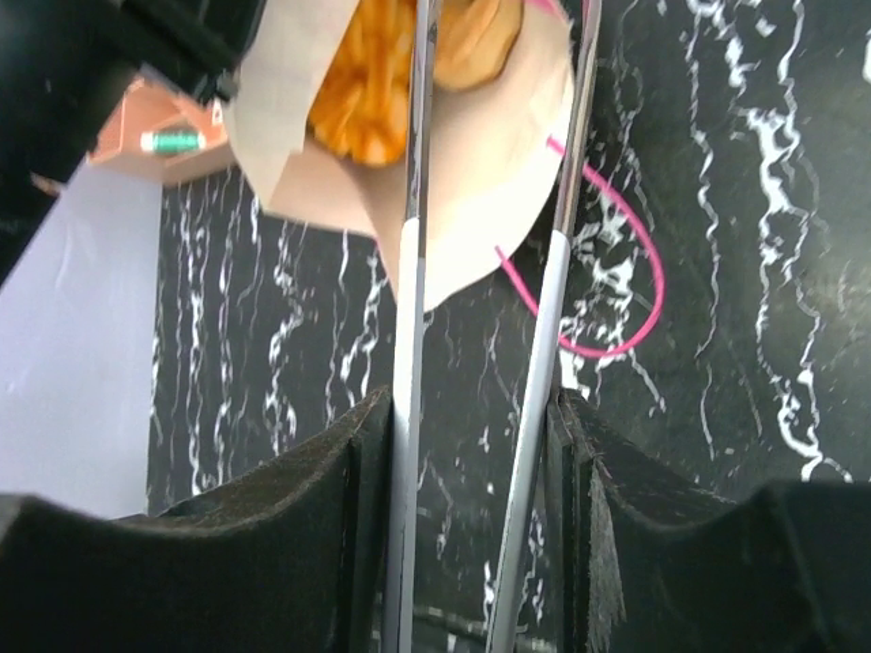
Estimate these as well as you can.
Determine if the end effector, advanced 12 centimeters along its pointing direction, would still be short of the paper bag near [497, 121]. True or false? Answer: true
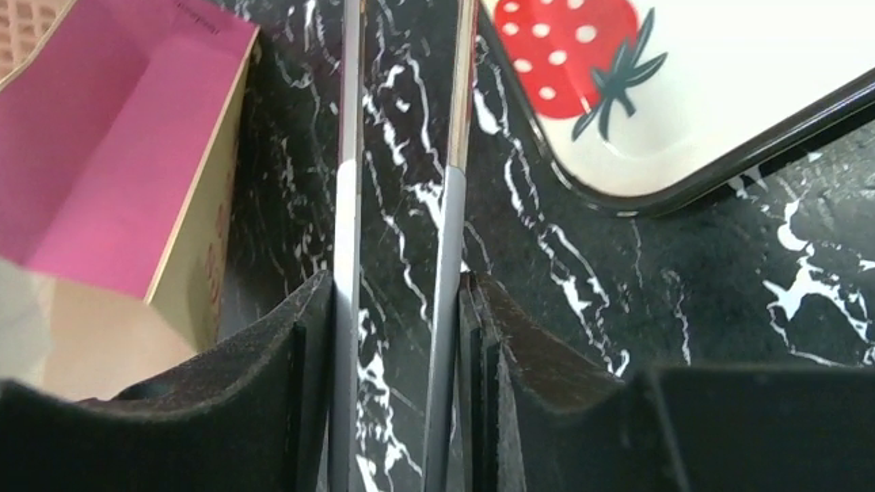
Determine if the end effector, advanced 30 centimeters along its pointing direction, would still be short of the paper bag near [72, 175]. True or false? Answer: false
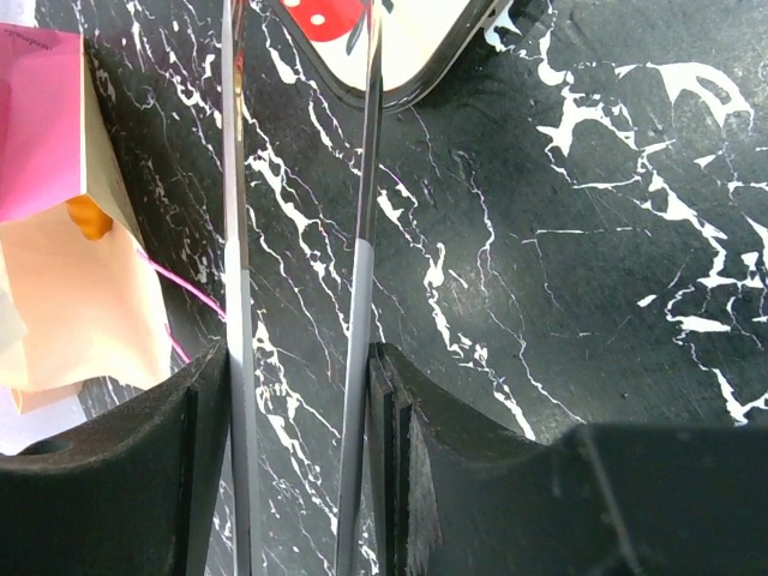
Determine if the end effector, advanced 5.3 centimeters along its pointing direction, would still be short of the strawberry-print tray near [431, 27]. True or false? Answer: true
